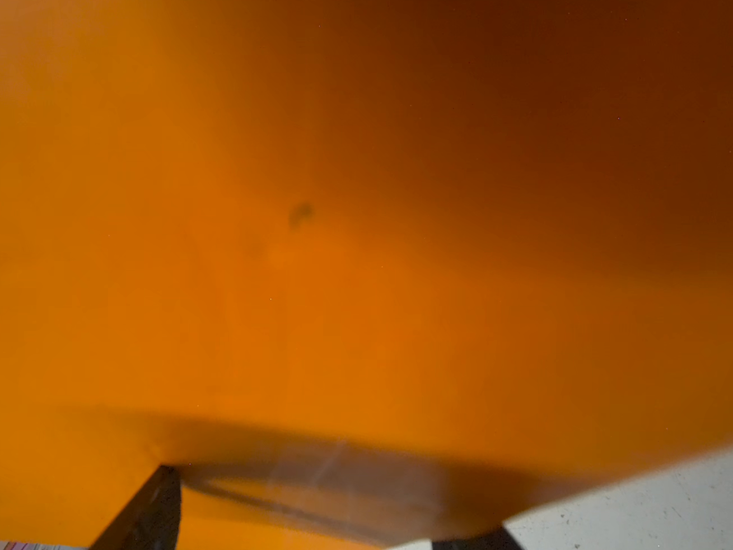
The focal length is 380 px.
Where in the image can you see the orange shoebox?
(250,192)

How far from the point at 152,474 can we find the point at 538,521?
0.363m

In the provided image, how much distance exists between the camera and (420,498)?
9.4 centimetres

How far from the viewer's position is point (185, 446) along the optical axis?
0.265 ft

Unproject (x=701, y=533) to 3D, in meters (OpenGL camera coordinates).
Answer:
(0.242, -0.178, -0.327)

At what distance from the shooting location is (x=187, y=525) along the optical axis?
125mm

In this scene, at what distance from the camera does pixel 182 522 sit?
123mm

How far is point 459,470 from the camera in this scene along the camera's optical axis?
85 millimetres

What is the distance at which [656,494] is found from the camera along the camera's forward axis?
1.118 ft

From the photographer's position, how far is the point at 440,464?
0.083 meters

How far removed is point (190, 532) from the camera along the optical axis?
0.131 metres

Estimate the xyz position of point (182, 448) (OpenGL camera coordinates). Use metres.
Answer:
(-0.042, -0.037, -0.081)
